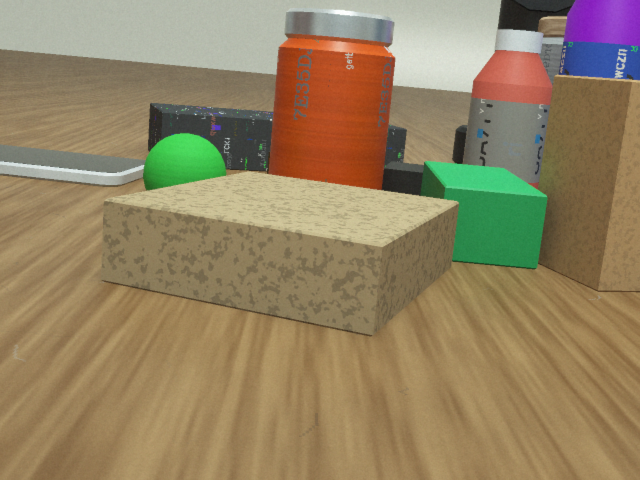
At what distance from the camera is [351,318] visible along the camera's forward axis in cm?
25.1

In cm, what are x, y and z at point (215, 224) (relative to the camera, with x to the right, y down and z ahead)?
(-3.3, -0.5, 26.3)

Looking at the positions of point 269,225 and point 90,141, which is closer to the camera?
point 269,225

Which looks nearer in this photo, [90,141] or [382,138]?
[382,138]

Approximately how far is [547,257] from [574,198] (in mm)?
31

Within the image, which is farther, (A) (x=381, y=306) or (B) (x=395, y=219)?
(B) (x=395, y=219)

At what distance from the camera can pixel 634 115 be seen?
0.318 metres

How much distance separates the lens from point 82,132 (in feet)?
2.454

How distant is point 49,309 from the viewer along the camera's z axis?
0.815 ft

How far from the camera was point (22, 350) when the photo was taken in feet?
0.701

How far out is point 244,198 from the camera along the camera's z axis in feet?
0.988

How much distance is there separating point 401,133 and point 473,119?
0.264 feet

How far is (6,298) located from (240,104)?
1.200 m

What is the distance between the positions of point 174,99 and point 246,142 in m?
0.844

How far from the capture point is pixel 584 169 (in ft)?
1.122

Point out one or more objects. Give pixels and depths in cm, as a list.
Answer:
- bottle (510, 107): 53.4 cm

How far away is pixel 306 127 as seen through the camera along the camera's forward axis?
1.394 feet

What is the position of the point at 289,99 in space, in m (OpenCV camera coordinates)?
(-0.016, -0.072, 0.429)
